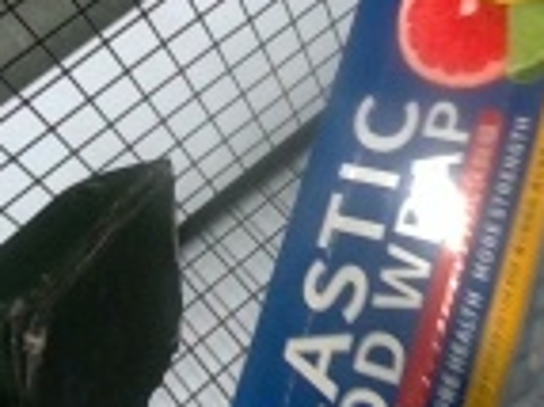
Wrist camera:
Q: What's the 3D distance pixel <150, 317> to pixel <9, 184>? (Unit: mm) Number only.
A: 251
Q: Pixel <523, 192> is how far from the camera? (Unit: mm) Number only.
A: 145
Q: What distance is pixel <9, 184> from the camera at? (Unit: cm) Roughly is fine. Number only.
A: 33
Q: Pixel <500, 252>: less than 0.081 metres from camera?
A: Nope
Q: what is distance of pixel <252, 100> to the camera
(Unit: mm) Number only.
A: 312
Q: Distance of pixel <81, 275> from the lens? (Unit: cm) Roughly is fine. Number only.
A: 8
